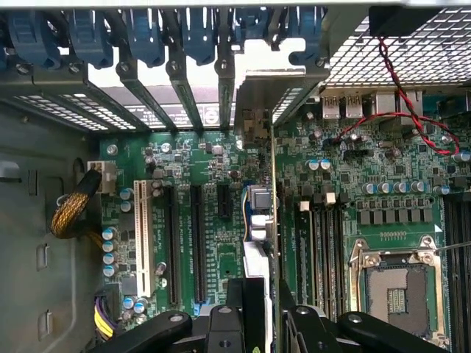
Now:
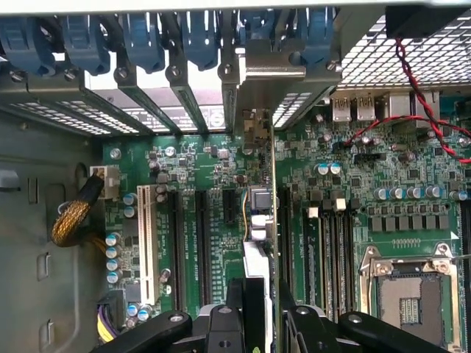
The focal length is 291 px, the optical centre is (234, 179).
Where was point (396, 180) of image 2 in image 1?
[383, 175]
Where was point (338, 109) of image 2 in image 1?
[327, 107]
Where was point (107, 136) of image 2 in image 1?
[104, 132]
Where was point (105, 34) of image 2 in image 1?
[108, 30]
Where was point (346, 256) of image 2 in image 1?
[336, 248]
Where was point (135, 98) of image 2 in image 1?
[134, 92]
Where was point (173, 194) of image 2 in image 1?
[168, 189]
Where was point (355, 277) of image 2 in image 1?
[344, 269]
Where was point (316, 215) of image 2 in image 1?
[307, 209]
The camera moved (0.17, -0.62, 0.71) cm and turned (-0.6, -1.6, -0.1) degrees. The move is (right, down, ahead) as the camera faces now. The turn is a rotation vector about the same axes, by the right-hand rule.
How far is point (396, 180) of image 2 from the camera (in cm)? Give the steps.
In image 1: (383, 175)
Lens distortion: small
Without the rotation = (383, 175) rotated by (0.6, 1.6, 0.1) degrees = (393, 172)
Disparity in y = 172 - 180 = -8 px, too small to triangulate
Depth by eye ≈ 22.3 cm
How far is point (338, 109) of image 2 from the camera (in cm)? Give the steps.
In image 1: (327, 107)
Lens distortion: small
Without the rotation = (327, 107) rotated by (0.6, 1.6, 0.1) degrees = (336, 103)
Disparity in y = 103 - 109 = -6 px, too small to triangulate
Depth by eye ≈ 20.8 cm
